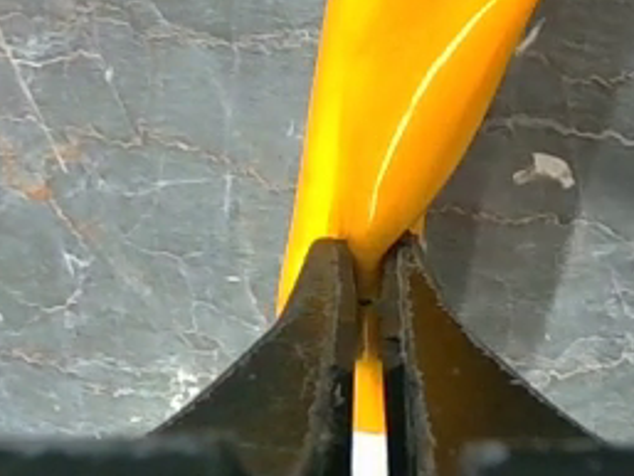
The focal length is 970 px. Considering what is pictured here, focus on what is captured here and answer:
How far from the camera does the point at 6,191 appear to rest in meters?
0.249

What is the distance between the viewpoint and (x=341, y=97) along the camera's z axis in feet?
0.460

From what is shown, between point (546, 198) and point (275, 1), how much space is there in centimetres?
6.4

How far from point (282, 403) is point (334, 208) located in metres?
0.059

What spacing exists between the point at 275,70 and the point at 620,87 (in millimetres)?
69

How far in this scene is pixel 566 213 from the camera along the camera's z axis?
16.7 centimetres

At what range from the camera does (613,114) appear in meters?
0.155

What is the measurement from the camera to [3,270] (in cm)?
26.1

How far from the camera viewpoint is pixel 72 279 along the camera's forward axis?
0.811ft

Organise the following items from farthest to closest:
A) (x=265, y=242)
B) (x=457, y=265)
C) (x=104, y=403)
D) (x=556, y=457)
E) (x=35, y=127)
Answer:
1. (x=104, y=403)
2. (x=35, y=127)
3. (x=265, y=242)
4. (x=457, y=265)
5. (x=556, y=457)

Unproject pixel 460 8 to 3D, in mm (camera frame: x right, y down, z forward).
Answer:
(20, -31, 129)

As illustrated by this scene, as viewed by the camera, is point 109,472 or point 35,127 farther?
point 35,127

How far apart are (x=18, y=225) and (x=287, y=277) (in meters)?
0.110

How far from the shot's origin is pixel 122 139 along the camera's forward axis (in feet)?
0.724

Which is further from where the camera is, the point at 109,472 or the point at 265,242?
the point at 265,242

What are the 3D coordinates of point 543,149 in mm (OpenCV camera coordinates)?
(39, -15, 164)

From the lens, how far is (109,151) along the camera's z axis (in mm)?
224

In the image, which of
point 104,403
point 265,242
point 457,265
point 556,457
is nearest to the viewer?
point 556,457

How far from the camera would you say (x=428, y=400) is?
0.287 feet

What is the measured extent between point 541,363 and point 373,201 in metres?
0.059

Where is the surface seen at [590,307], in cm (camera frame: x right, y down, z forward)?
(4.9, 1.2, 17.1)
